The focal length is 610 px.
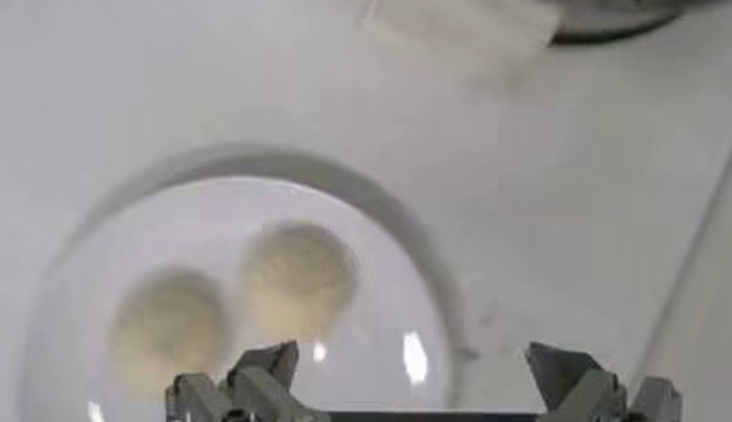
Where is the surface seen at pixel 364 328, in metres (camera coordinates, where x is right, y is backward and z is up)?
(-0.001, -0.447, -0.087)

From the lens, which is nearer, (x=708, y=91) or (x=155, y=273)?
(x=155, y=273)

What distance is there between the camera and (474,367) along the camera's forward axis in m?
0.46

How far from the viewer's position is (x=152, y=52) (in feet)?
1.41

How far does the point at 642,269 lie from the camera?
1.584 feet

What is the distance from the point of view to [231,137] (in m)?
0.44

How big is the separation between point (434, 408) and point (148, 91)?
31.2cm

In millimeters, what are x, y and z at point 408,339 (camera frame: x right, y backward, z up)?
(32, -448, -96)

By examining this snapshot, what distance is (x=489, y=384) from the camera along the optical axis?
46.6 centimetres

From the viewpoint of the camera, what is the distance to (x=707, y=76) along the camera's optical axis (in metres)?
0.48

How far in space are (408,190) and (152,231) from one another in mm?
185

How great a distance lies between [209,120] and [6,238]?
0.16 m

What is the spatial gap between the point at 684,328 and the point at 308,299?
0.31m

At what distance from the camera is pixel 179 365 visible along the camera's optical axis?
42.9cm

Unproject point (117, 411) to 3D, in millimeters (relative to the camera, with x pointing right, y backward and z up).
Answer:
(-171, -419, -138)

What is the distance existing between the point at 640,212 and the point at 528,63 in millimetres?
152

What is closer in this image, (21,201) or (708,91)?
(21,201)

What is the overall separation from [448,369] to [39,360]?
0.950 ft

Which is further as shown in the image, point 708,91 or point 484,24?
point 708,91

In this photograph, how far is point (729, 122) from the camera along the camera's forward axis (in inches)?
19.16

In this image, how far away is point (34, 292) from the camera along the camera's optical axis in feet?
1.38
